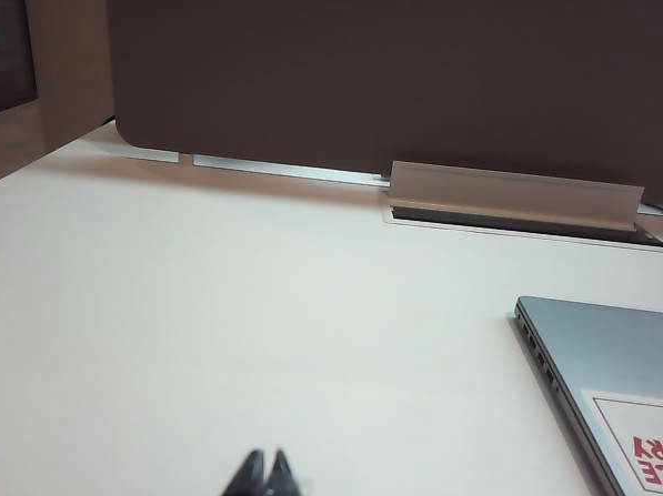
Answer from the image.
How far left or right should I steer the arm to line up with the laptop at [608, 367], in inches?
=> right: 8.9
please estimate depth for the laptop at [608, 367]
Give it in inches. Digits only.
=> 15.0
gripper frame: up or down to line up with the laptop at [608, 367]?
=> down
